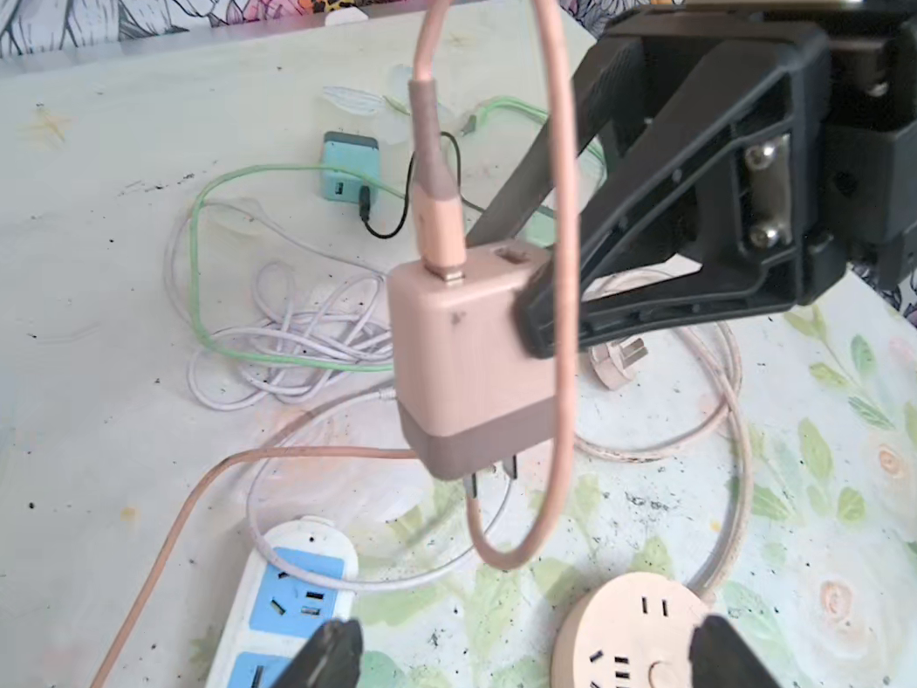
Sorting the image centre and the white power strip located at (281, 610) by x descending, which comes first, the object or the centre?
the centre
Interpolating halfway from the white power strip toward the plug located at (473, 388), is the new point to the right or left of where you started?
right
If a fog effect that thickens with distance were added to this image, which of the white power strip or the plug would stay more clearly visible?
the plug
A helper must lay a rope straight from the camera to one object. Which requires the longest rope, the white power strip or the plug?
the white power strip
